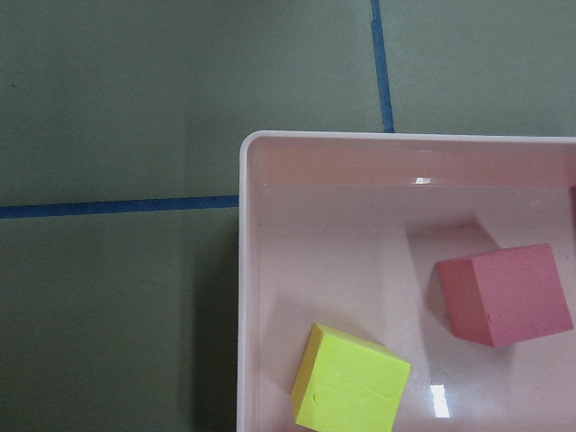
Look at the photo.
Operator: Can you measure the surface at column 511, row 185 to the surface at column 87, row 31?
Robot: approximately 15.6 inches
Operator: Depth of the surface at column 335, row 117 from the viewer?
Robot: approximately 14.6 inches
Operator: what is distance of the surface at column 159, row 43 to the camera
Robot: approximately 14.6 inches
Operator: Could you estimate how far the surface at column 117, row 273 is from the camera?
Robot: approximately 13.4 inches
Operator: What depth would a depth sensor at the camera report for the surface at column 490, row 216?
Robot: approximately 14.3 inches
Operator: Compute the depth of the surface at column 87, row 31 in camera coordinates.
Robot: approximately 14.5 inches
